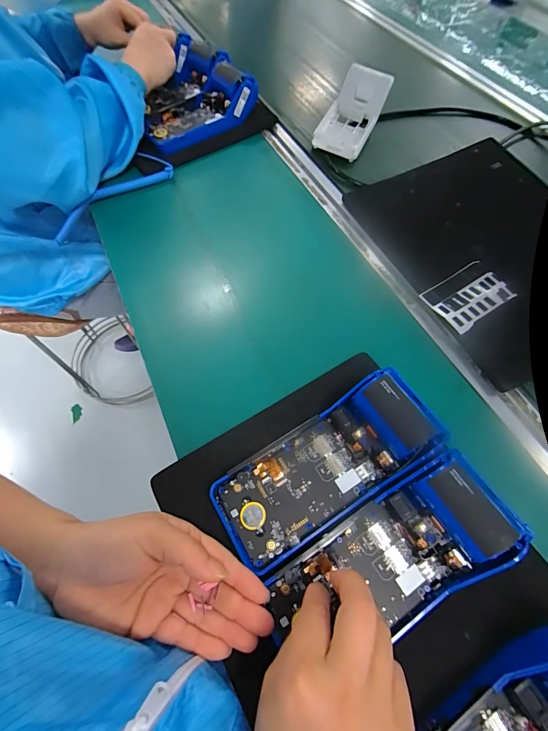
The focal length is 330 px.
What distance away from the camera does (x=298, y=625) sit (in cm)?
19.4

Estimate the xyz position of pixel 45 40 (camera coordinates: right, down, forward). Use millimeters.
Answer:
(-401, -569, 573)

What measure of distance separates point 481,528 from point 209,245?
53.1cm

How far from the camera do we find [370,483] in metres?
0.279

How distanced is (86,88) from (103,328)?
0.851 m

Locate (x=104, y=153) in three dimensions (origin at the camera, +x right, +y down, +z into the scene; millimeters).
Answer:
(-243, -303, 467)

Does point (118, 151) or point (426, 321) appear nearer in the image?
point (426, 321)

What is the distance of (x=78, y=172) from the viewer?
0.432 m

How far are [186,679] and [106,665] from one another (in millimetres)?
47

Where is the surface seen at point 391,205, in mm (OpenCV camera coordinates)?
(171, -231, 472)

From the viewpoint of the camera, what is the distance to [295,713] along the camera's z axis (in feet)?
0.528

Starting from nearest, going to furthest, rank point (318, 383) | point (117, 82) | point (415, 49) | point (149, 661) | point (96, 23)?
point (149, 661) < point (318, 383) < point (117, 82) < point (96, 23) < point (415, 49)

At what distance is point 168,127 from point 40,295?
14.36 inches

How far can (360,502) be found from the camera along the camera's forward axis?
26.6cm

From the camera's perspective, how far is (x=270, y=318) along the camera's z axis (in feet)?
1.951

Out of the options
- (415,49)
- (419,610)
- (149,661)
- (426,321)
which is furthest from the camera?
(415,49)

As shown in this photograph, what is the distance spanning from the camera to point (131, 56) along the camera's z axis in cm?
52.3

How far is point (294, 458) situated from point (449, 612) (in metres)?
0.163

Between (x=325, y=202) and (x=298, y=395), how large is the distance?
11.88 inches

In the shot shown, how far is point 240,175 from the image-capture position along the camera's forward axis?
523 mm

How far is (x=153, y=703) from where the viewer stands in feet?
0.557

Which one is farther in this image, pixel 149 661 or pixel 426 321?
pixel 426 321

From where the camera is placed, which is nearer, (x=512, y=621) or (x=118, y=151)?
(x=512, y=621)
